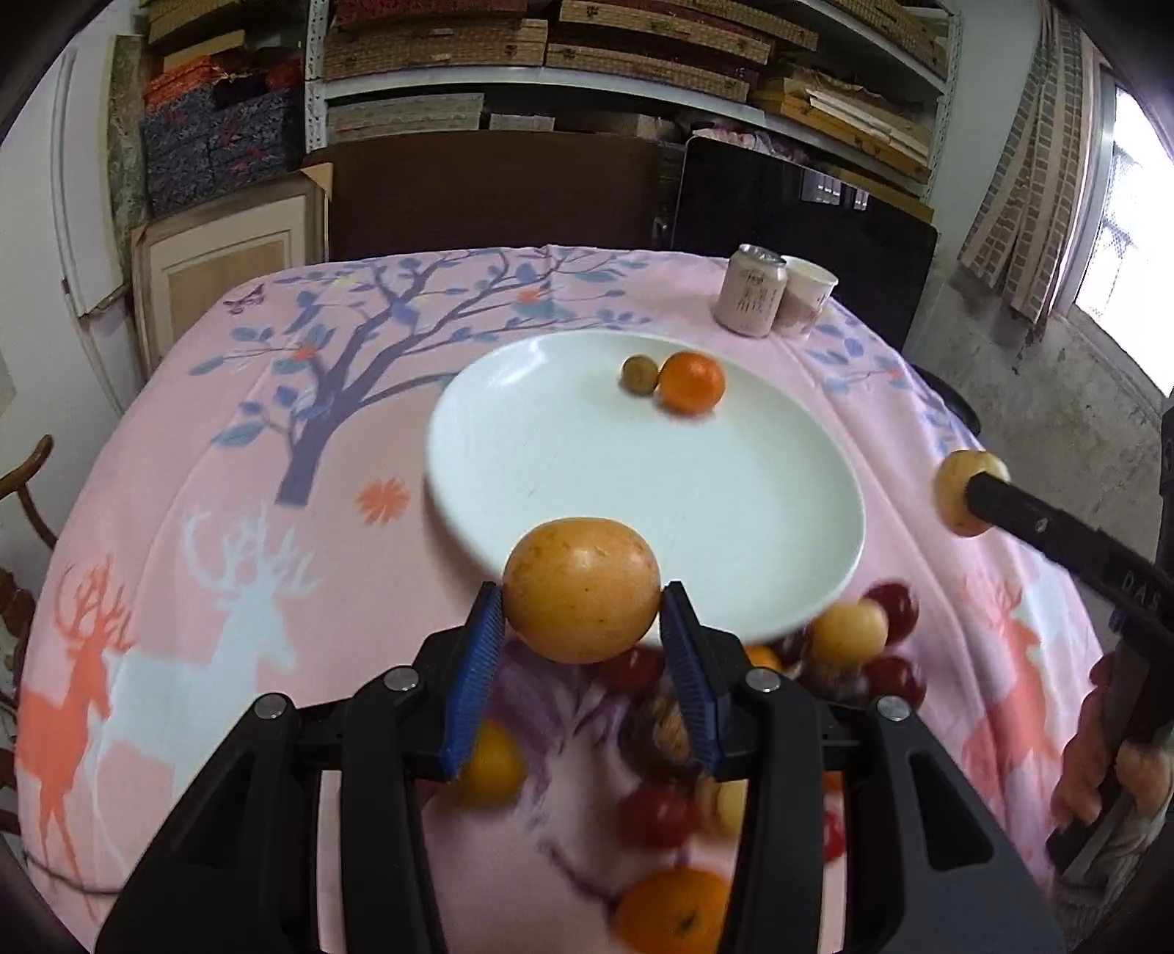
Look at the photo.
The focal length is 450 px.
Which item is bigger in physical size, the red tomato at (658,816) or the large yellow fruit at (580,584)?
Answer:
the large yellow fruit
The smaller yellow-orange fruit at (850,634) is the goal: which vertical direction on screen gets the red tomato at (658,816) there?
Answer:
up
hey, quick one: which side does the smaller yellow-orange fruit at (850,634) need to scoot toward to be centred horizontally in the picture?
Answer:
left
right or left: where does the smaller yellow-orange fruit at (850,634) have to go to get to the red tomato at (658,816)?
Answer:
left
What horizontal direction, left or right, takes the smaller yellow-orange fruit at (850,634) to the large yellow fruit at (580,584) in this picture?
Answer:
left
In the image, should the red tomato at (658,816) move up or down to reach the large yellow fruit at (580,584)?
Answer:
up
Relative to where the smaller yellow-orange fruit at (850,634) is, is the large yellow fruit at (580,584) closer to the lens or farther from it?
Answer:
closer
